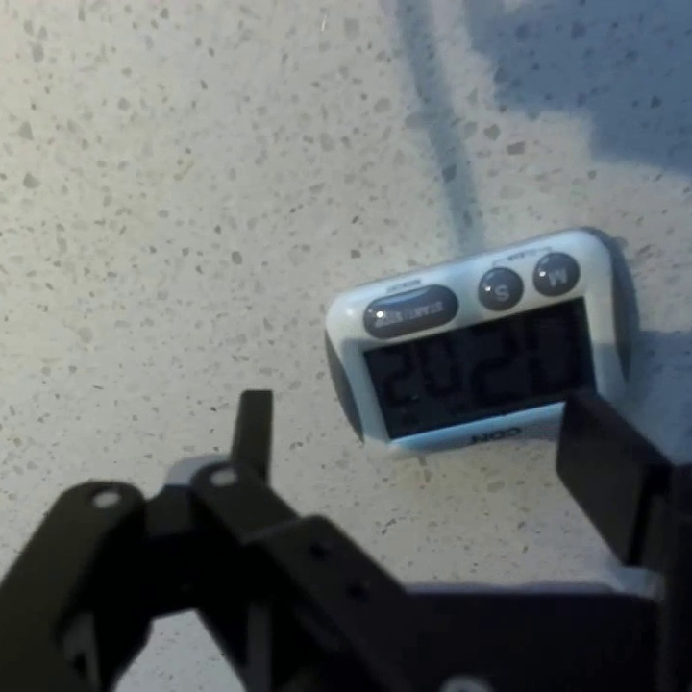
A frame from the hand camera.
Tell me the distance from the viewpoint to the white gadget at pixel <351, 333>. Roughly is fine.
21 cm.
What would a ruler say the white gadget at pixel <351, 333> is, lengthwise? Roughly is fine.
Looks like 9 cm.
